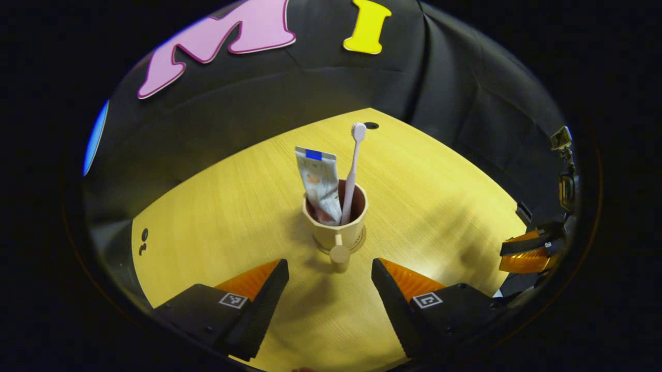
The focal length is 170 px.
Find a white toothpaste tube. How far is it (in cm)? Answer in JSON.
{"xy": [316, 161], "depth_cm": 15.6}
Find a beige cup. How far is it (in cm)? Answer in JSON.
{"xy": [345, 235], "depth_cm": 19.1}
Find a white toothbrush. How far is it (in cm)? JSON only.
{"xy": [345, 211], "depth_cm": 20.7}
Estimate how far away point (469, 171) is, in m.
0.36
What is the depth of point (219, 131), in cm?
31.8
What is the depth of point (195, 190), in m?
0.34
